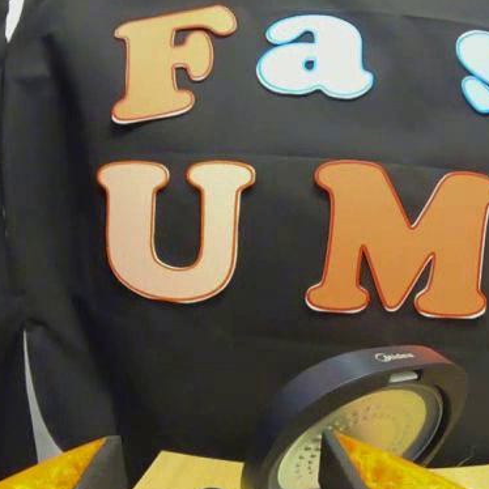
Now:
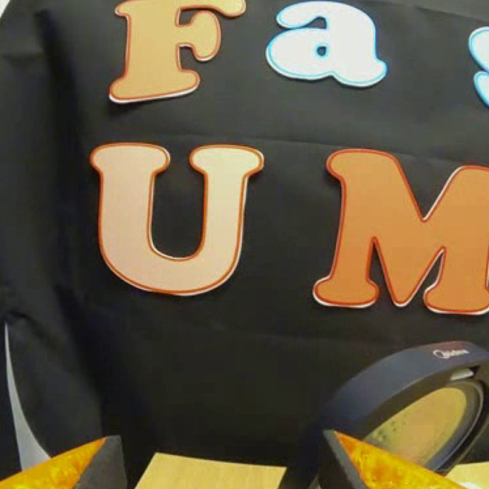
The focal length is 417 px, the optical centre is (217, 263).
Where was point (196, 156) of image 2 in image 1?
[193, 172]
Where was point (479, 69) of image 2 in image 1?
[467, 74]
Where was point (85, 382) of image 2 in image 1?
[99, 385]
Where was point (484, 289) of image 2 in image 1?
[476, 293]
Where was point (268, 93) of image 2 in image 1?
[260, 109]
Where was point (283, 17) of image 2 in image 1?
[272, 33]
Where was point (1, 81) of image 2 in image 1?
[14, 103]
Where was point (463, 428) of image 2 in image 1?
[428, 429]
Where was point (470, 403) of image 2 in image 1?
[429, 405]
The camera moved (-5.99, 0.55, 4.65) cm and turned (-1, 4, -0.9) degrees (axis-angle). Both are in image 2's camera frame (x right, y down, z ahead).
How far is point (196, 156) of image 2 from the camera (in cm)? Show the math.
Match in image 1: (193, 172)
Lens distortion: too large to triangulate
Estimated depth: about 72.2 cm
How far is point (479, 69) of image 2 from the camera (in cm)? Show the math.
Match in image 1: (467, 74)
Lens distortion: too large to triangulate
Estimated depth: about 63.3 cm
